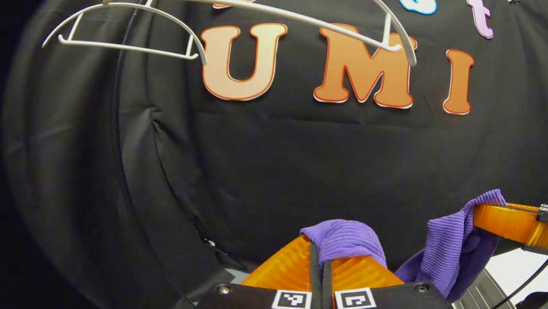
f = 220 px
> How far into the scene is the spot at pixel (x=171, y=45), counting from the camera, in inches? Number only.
28.0
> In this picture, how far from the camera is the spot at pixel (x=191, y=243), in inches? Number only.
32.8
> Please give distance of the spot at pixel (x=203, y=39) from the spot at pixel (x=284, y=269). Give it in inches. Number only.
33.5
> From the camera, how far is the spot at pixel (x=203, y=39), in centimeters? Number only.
68.5
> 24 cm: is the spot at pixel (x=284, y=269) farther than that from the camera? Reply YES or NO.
NO
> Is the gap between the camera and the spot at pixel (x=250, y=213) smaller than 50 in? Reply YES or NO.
YES
